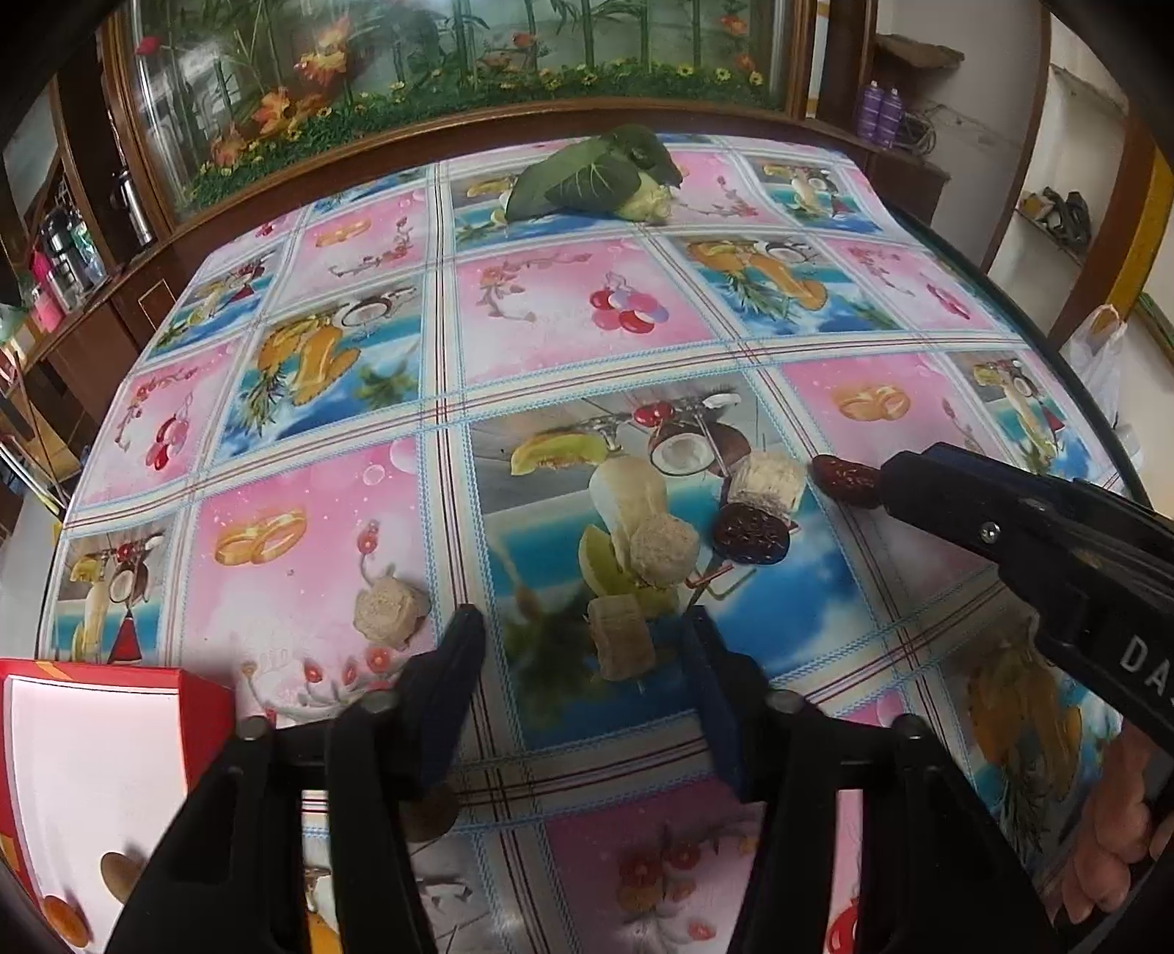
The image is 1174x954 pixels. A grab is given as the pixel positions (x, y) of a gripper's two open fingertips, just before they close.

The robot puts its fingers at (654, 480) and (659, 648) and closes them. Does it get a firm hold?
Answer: Yes

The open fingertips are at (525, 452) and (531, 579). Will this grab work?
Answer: No

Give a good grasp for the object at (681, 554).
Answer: [[649, 611], [670, 509]]

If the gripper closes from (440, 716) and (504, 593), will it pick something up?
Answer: No

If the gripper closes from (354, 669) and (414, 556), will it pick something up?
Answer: Yes

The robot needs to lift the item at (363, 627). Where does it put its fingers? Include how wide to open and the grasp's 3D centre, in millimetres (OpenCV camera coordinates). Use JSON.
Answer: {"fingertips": [[357, 669], [433, 568]], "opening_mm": 44, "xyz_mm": [-61, 40, 136]}

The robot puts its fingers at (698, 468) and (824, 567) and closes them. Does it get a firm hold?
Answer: Yes

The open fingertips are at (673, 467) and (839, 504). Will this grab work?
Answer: Yes

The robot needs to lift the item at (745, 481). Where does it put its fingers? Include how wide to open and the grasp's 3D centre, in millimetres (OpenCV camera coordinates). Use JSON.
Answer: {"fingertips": [[687, 495], [815, 539]], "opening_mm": 50, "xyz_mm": [60, 7, 150]}

